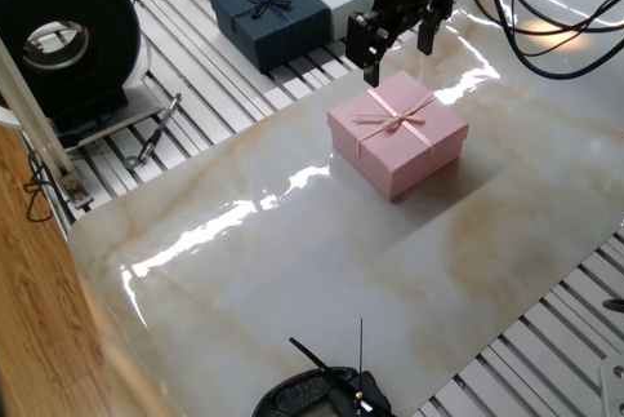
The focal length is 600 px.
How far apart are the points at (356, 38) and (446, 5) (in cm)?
13.4
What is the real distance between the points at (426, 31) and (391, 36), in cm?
8.5
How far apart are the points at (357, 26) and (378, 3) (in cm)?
3.4
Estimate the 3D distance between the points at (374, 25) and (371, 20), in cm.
3.5
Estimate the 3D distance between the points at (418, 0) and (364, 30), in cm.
6.5
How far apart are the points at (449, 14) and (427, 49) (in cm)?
5.2
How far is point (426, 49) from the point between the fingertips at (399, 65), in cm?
4.3
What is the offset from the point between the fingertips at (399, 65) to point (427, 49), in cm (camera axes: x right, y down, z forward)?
3.6, -2.2, 1.0
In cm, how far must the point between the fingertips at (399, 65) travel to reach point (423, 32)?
5.0
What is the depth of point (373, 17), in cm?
65.1
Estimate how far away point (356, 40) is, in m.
0.658
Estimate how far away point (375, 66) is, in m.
0.698
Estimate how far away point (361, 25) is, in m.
0.639
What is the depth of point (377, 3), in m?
0.651
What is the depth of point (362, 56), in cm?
66.7
